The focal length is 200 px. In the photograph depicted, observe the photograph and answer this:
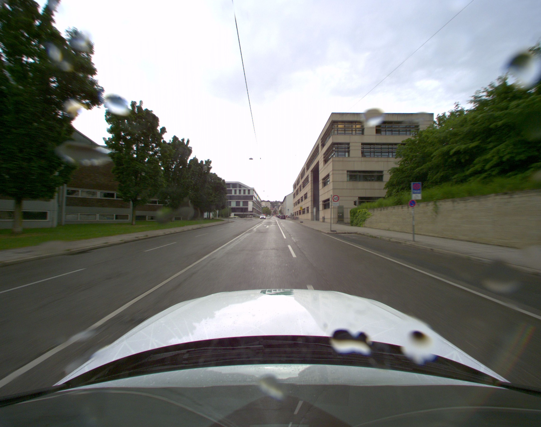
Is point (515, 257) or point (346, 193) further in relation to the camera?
point (346, 193)

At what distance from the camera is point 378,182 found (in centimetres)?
3229

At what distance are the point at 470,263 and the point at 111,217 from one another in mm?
34722

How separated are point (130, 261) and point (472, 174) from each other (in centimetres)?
2017

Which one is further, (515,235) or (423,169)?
(423,169)

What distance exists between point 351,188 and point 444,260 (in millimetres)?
26749

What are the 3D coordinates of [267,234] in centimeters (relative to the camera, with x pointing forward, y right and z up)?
(1542, -55, -166)

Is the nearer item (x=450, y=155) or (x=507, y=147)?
(x=507, y=147)

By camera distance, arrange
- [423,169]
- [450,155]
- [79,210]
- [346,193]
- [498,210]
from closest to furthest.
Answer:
[498,210] → [450,155] → [423,169] → [79,210] → [346,193]

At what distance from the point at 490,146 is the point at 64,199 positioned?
111 ft

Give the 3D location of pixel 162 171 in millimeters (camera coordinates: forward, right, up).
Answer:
(27633, -15237, 5452)

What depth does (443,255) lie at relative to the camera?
26.2ft

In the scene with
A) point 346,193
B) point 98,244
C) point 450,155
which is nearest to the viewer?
point 98,244

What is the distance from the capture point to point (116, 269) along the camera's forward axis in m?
5.78

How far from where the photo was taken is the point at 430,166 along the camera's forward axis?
16087 mm

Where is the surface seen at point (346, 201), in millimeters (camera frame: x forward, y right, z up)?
(32196, 11468, 1651)

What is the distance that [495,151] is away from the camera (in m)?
10.9

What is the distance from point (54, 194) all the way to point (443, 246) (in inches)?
938

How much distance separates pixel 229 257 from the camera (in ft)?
23.5

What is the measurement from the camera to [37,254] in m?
7.84

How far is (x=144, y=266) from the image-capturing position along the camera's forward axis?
5.95 meters

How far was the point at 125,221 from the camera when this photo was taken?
27.8 metres

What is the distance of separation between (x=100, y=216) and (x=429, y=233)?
34883 millimetres
